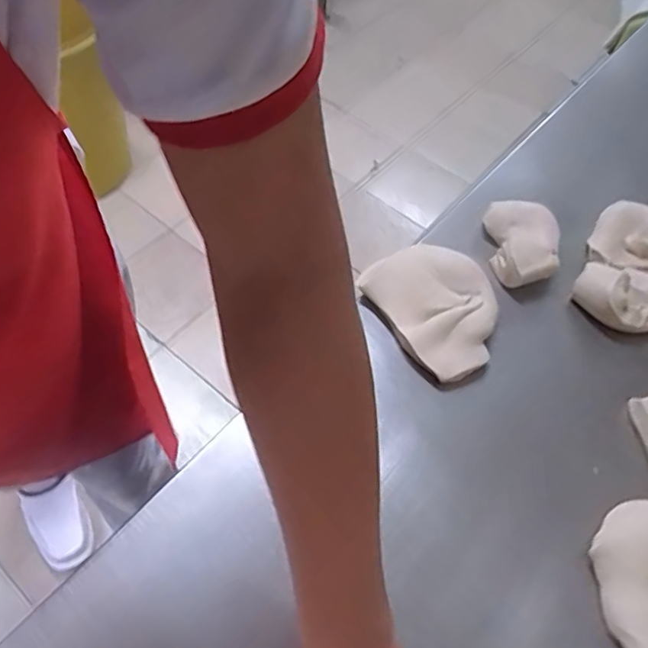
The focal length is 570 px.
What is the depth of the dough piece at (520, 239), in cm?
71.8
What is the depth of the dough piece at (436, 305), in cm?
65.0
